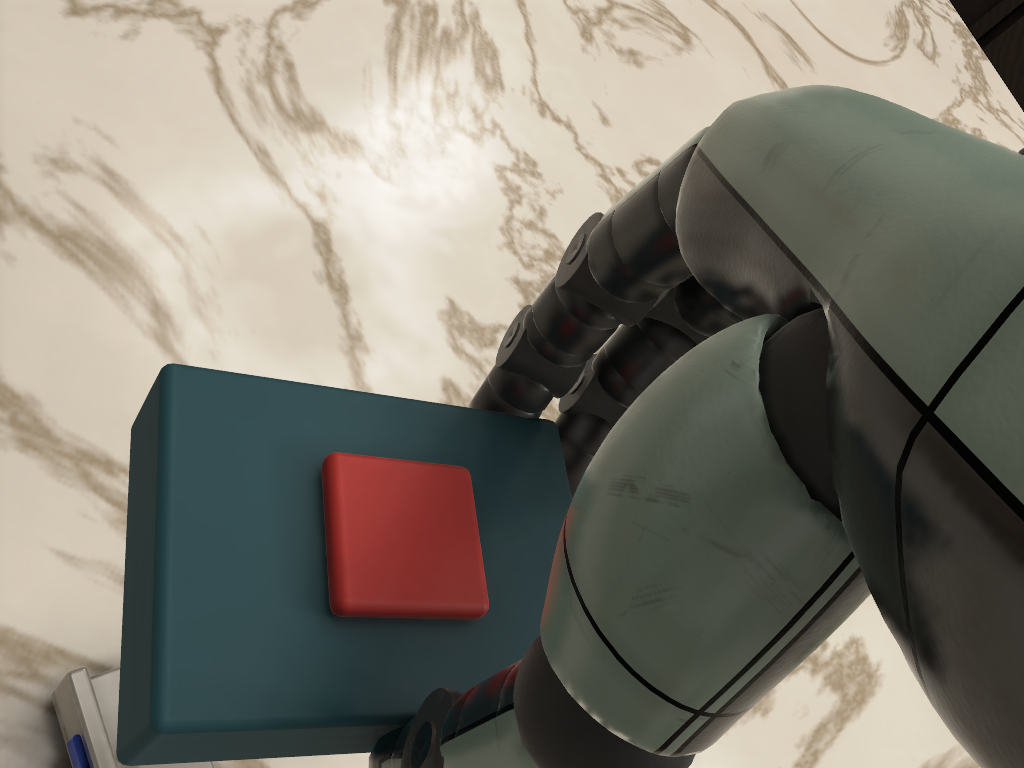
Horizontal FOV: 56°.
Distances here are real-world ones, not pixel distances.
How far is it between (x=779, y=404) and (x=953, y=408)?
0.021 metres

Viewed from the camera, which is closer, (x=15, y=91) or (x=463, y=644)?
(x=463, y=644)

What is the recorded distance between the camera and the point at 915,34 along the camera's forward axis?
1.209 meters

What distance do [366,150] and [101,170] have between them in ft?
0.554

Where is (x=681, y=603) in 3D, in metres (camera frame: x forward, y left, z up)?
(0.093, -0.016, -0.021)

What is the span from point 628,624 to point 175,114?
536mm

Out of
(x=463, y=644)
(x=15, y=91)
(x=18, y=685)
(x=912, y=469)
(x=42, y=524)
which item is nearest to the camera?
(x=912, y=469)

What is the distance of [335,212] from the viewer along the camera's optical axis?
58.7 centimetres

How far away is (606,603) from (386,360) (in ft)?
1.533

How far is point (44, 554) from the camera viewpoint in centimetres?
41.6

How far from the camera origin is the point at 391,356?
0.560 metres

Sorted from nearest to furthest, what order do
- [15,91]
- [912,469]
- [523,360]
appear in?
[912,469] → [523,360] → [15,91]

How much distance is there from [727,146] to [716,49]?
2.854 ft

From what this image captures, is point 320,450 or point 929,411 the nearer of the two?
point 929,411

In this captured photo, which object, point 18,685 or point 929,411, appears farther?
point 18,685

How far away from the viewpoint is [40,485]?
0.428 metres

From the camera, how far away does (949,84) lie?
3.911 feet

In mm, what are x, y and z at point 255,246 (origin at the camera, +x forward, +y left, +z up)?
(546, 144, 77)

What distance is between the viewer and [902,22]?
3.953 feet

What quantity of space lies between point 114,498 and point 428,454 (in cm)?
31.2

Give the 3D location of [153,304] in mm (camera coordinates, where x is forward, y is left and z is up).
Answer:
(496, 183, 41)

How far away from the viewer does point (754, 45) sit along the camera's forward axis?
971 millimetres

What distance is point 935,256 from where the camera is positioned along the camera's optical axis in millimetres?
76
